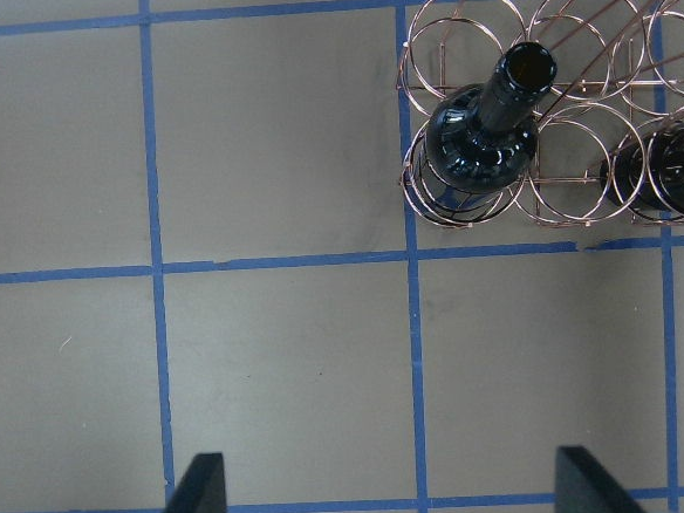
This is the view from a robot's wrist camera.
Q: What's the z-distance of point [486, 102] from the camera?
A: Approximately 29.0 centimetres.
Q: Camera distance of point [589, 39]?
A: Looks like 49.8 centimetres.
Q: Which has the larger depth value, point [465, 312] or point [519, 86]?
A: Point [465, 312] is the more distant one.
Q: Point [155, 480] is how far from the camera?
A: Close to 52.9 centimetres.
Q: the camera and point [157, 213] less than 30 centimetres apart? (yes/no)
A: no
Q: Tell me the distance between point [635, 146] and point [519, 86].
A: ~23.6 centimetres
Q: How far is point [635, 146] from me, looking through this camera?
A: About 43.1 centimetres from the camera.
